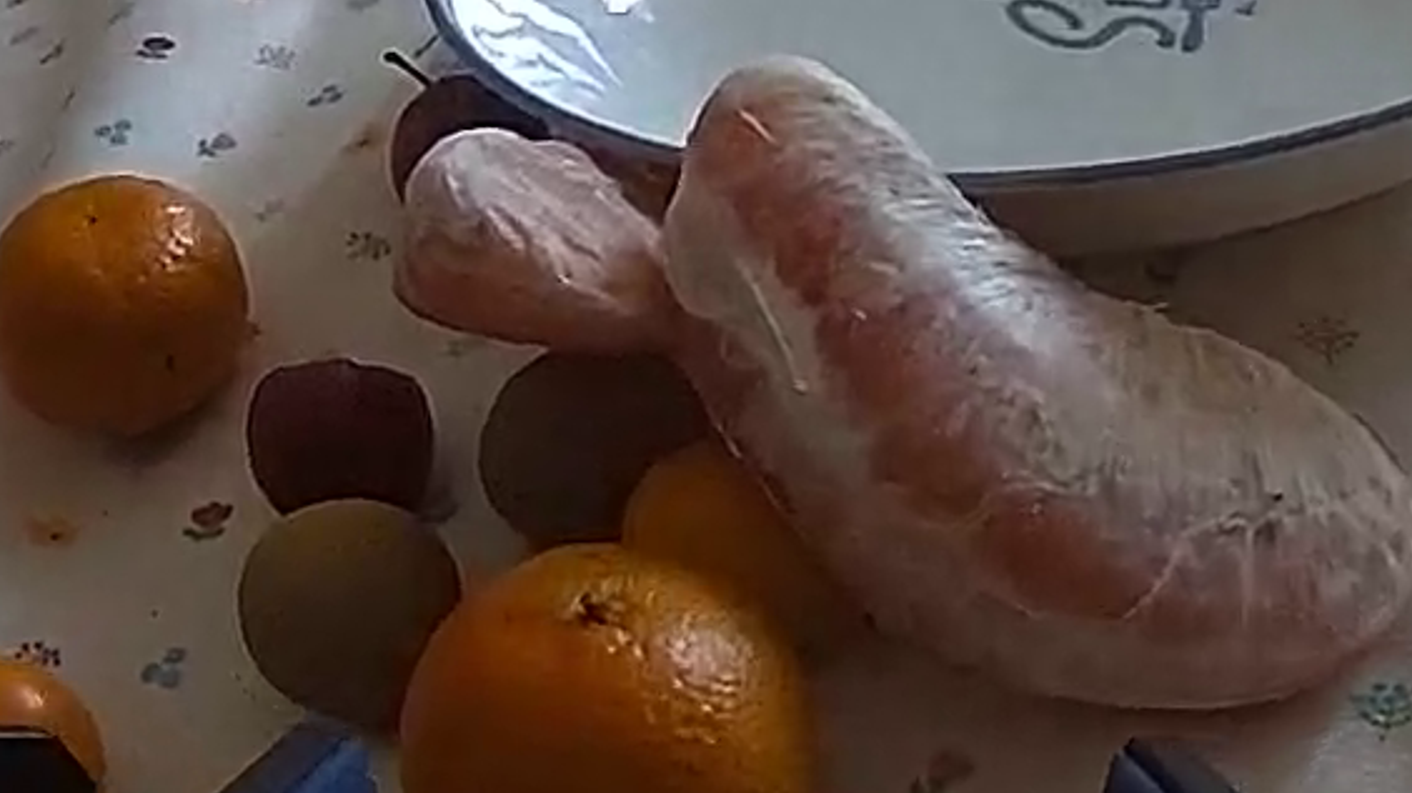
Q1. Compared with the large orange @ (602, 724), is the peeled segment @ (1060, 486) further right or left in the photo?
A1. right

Q2. Is the peeled segment narrow enough to fit between gripper fingers that open to 20 millimetres? Reply YES or NO.
A2. NO.

Q3. To get to the large orange @ (602, 724), does the peeled segment need to travel up or down in the frame?
A3. down

